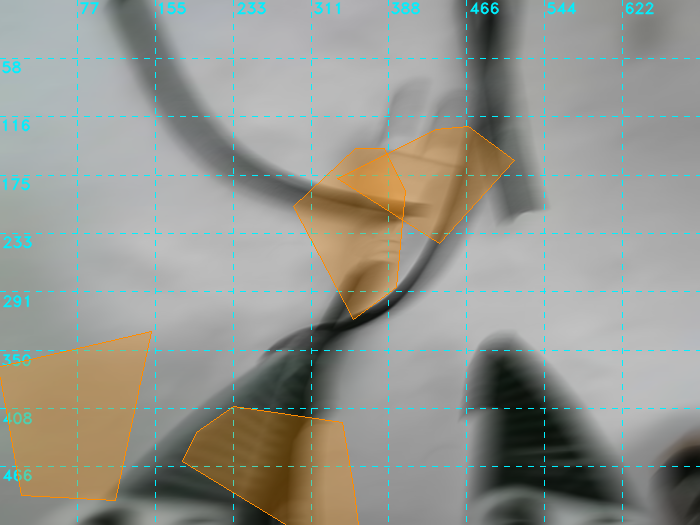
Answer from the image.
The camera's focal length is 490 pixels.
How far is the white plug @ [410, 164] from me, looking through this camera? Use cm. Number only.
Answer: 13.6
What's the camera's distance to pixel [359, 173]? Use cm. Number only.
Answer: 14.4
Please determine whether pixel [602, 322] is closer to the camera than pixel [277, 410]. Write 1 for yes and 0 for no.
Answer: 0
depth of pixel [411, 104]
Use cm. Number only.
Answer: 13.7
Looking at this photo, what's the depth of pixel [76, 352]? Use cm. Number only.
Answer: 16.0
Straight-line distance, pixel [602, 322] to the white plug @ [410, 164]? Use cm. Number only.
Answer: 9.4
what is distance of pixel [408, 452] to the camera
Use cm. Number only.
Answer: 19.1
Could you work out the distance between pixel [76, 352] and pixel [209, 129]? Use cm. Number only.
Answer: 8.6
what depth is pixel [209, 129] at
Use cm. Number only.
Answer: 13.5
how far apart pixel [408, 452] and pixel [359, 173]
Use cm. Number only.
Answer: 11.2
